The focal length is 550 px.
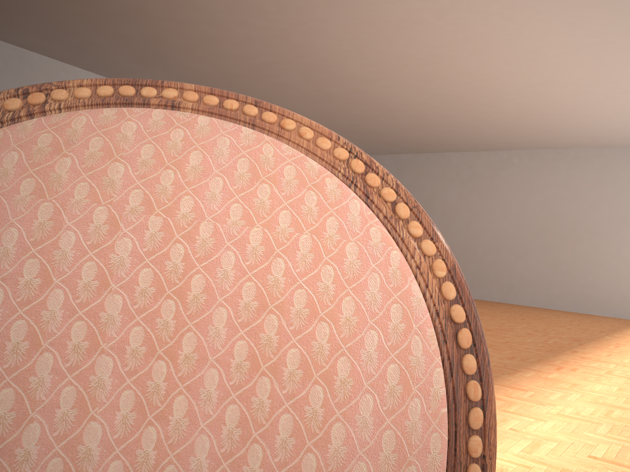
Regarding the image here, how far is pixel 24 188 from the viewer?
0.27m

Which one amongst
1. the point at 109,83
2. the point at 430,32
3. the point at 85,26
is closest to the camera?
the point at 109,83

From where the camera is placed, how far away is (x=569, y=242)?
43.7 ft

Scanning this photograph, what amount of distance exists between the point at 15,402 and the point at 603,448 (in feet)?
10.1

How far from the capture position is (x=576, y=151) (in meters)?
13.4

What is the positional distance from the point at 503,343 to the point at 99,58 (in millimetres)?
8507

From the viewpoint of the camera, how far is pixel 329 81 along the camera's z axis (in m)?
10.1

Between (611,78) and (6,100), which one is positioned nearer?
(6,100)

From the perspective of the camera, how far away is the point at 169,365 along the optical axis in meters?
0.27

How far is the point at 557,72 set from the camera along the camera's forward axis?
8534 millimetres

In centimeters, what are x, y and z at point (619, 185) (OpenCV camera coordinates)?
(712, -134, 1274)

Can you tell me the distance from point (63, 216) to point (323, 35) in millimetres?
8260

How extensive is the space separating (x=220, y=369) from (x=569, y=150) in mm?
14810

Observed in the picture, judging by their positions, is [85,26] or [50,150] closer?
[50,150]

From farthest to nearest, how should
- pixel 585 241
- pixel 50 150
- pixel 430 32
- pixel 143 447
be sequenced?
pixel 585 241
pixel 430 32
pixel 50 150
pixel 143 447

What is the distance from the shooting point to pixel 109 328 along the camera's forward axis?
10.6 inches

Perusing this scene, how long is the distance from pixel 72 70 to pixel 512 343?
940 centimetres

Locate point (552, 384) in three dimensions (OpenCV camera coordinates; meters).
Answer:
(1.82, 1.09, 4.19)

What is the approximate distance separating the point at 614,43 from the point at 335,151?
842cm

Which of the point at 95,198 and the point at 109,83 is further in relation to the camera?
the point at 109,83

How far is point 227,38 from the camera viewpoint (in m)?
8.44

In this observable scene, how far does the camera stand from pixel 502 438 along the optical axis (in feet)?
8.92

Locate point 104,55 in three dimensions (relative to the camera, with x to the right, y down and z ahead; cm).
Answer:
(-379, -338, 980)
